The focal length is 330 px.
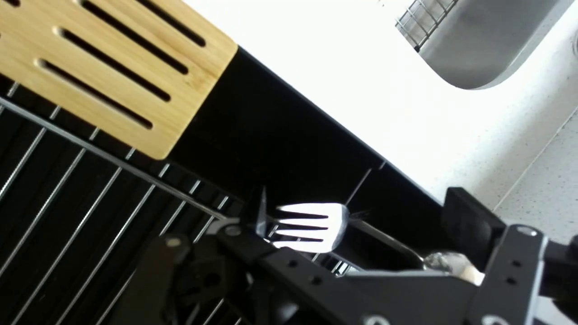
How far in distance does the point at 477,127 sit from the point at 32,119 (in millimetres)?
463

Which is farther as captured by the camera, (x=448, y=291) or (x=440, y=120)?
(x=440, y=120)

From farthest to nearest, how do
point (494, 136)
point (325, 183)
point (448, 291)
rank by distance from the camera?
point (494, 136), point (325, 183), point (448, 291)

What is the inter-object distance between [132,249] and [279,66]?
0.214 meters

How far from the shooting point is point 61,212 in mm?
233

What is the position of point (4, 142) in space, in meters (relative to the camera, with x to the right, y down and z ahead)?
(-0.185, -0.013, 0.213)

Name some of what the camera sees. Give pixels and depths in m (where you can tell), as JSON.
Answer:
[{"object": "slotted bamboo insert", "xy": [118, 67], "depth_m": 0.130}, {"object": "shiny metal fork", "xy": [316, 228], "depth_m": 0.176}, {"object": "black utensil holder", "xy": [275, 118]}]

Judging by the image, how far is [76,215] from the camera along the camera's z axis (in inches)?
9.27

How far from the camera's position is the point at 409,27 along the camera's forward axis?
60.7 centimetres

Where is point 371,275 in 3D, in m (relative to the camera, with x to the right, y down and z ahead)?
(0.023, 0.033, 0.097)

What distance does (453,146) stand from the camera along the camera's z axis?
0.429 m

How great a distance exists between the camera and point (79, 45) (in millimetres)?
125

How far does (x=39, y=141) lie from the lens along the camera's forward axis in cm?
21.8

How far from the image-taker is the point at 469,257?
13.6 centimetres

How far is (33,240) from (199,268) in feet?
0.638

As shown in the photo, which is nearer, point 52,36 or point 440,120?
point 52,36

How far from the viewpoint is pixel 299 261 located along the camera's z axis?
92mm

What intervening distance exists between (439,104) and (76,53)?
0.385 meters
